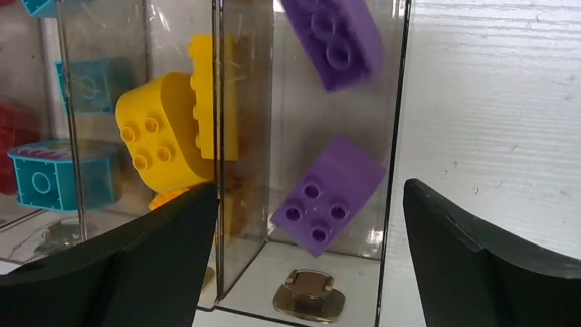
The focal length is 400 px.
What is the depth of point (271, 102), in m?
0.23
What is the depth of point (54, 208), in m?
0.23
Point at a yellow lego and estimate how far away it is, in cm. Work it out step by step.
Location: (157, 125)
Opposite edges: (148, 82), (177, 188)
Size in the image = √((177 - 148)² + (188 - 82)²) = 110 px
True size ≈ 5.8 cm
Depth = focal length · true size / size in the image = 400 · 5.8 / 110 = 21.1 cm
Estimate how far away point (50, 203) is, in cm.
23.1
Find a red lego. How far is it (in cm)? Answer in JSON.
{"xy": [18, 124], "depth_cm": 25.4}
